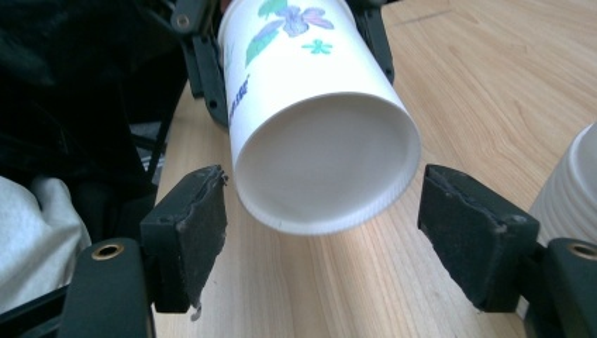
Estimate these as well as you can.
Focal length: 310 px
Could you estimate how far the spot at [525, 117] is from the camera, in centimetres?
The spot at [525, 117] is at a depth of 26.5 centimetres.

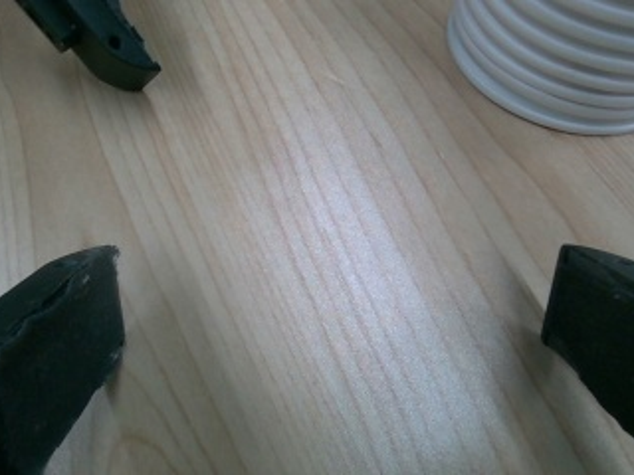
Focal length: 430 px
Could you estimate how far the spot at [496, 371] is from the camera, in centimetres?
The spot at [496, 371] is at a depth of 9.4 centimetres.

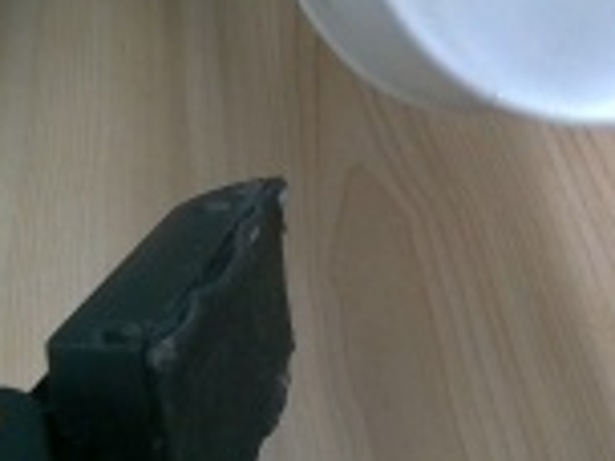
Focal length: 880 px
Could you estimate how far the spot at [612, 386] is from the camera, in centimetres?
The spot at [612, 386] is at a depth of 18.7 centimetres.

